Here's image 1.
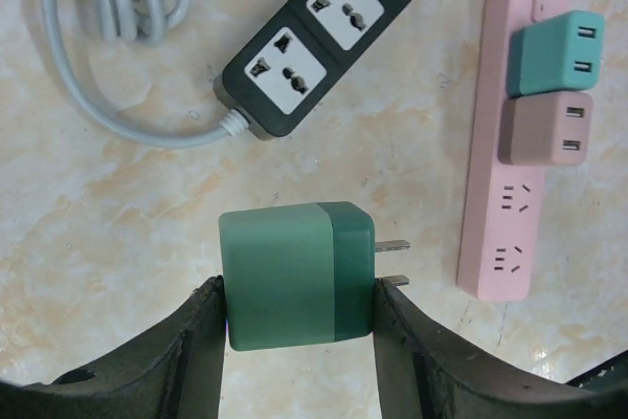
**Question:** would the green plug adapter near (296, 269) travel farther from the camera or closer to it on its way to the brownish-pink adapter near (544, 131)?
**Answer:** farther

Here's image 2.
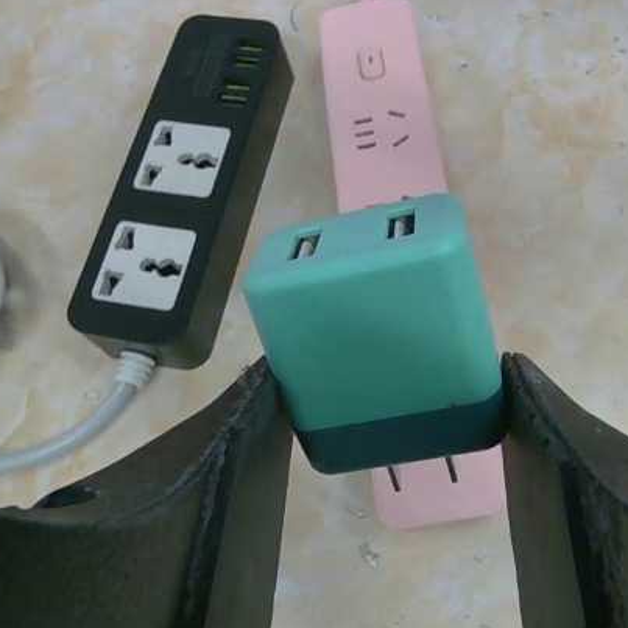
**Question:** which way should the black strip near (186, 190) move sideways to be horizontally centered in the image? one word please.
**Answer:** right

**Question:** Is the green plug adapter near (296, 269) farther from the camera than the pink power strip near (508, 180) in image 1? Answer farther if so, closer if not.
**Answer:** closer

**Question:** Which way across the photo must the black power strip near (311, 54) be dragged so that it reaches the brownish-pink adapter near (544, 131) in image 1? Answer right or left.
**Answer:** right

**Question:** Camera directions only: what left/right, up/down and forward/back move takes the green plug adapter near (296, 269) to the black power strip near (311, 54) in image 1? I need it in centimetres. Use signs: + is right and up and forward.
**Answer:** [0.7, 10.7, 11.6]

